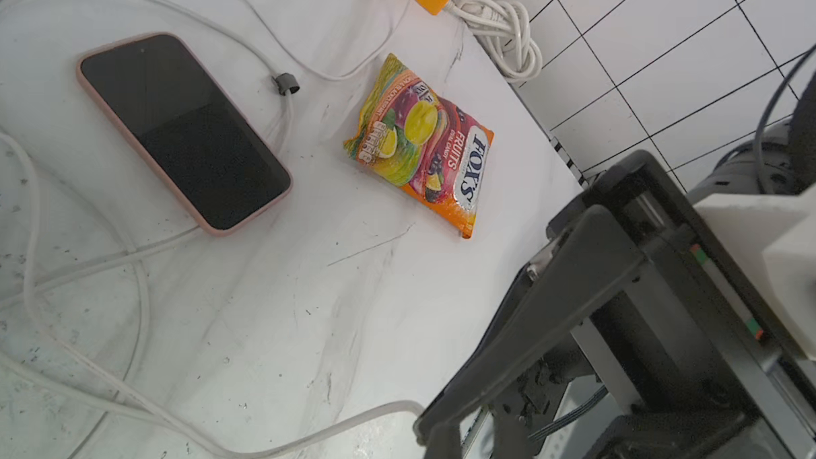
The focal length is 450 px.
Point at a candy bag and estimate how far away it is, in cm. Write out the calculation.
Position in the image: (422, 142)
Endpoints: (365, 101), (480, 182)
Span in the image = √((480 - 365)² + (182 - 101)²) = 141 px
Physical span ≈ 14.2 cm
Distance = focal length × physical span / span in the image = 450 × 14.2 / 141 = 45.3 cm
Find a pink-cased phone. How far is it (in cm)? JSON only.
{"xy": [216, 231], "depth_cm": 32.1}
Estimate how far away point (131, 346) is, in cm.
27.4
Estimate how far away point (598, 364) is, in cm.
15.1
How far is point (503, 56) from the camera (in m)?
0.638
